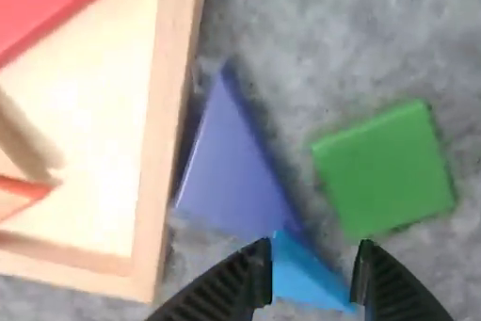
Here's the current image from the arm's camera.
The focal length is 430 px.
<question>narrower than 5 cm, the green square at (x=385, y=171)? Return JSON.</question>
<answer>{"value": true}</answer>
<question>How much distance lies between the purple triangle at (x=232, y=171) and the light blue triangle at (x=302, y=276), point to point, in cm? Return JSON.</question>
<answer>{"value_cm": 4.0}</answer>
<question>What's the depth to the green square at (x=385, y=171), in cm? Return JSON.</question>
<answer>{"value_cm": 13.3}</answer>
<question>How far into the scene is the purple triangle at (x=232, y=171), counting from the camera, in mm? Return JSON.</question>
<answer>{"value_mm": 131}</answer>
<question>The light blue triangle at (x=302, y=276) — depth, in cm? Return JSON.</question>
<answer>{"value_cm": 13.7}</answer>
